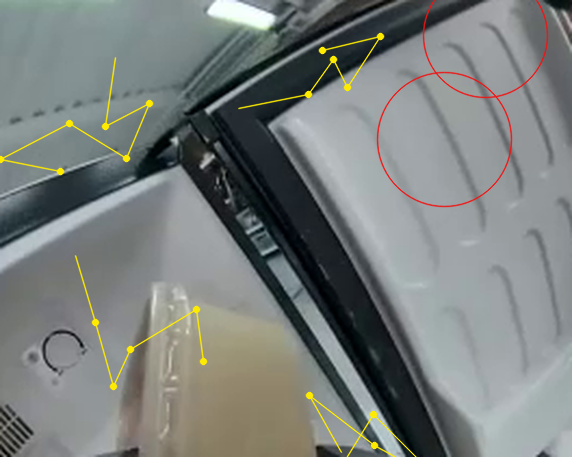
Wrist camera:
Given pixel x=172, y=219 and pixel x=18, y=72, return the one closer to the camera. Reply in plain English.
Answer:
I'd say pixel x=172, y=219.
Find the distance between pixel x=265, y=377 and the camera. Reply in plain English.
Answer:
0.10 m.
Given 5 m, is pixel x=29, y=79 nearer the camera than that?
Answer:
Yes
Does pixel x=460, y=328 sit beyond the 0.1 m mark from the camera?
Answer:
Yes
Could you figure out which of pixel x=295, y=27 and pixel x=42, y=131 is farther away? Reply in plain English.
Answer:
I'd go with pixel x=295, y=27.
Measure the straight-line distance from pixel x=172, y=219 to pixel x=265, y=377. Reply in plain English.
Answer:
Looks like 0.17 m.
